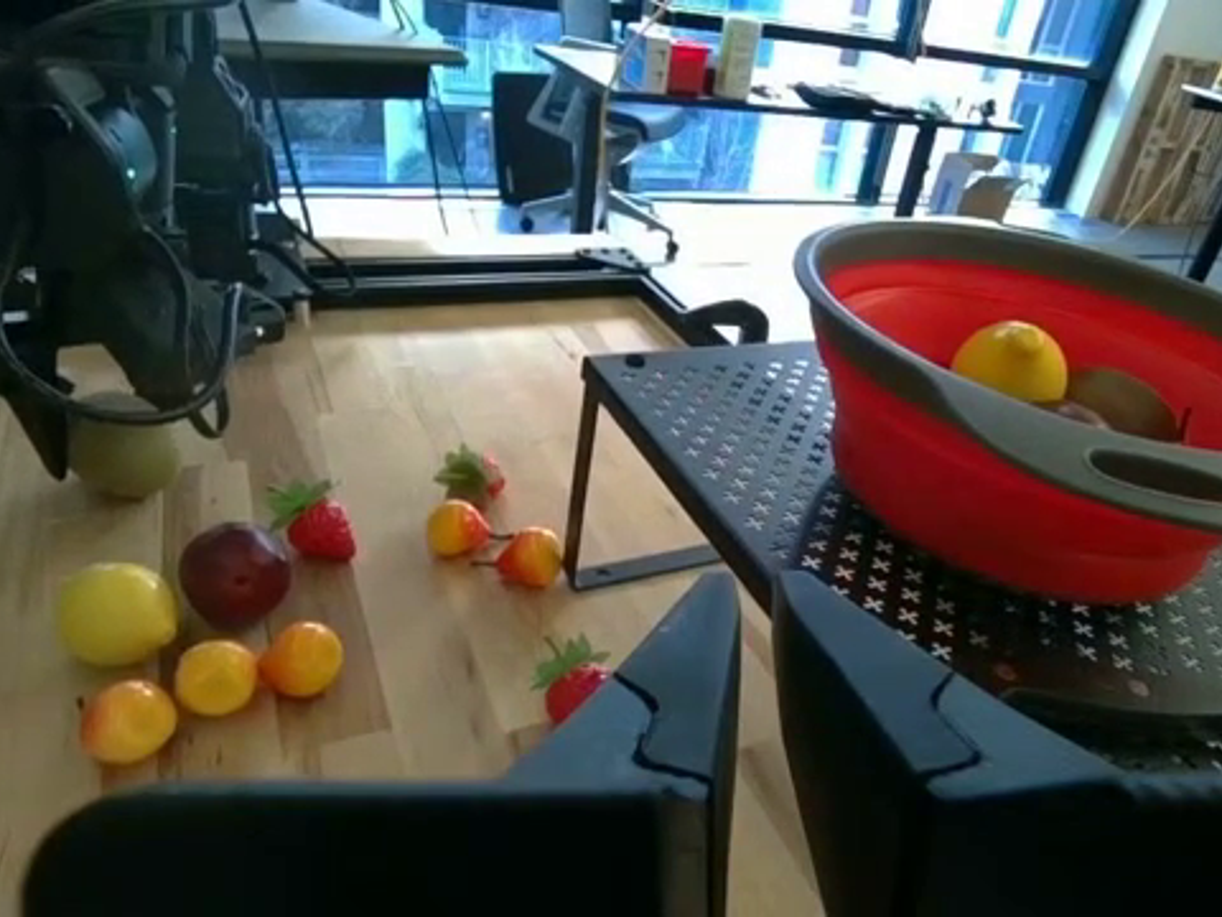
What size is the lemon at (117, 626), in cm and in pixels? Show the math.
True span ≈ 4.3 cm
Edges: (117, 564), (117, 666)
Span in the image = 666 − 564 = 102 px
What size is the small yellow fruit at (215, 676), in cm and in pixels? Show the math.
True span ≈ 3.0 cm
Edges: (215, 640), (215, 714)
Span in the image = 714 − 640 = 74 px
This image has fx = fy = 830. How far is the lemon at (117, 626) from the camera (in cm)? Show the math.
Depth = focal length × true span ÷ span in the image = 830 × 4.3 ÷ 102 = 35.0 cm
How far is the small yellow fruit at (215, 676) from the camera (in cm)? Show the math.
Depth = focal length × true span ÷ span in the image = 830 × 3.0 ÷ 74 = 33.6 cm
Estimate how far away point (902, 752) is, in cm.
6.2
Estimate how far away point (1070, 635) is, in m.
0.252
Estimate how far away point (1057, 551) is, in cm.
24.2
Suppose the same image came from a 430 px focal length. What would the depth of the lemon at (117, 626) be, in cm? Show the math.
Depth = focal length × true span ÷ span in the image = 430 × 4.3 ÷ 102 = 18.1 cm
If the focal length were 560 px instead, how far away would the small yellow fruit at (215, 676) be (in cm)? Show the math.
Depth = focal length × true span ÷ span in the image = 560 × 3.0 ÷ 74 = 22.7 cm
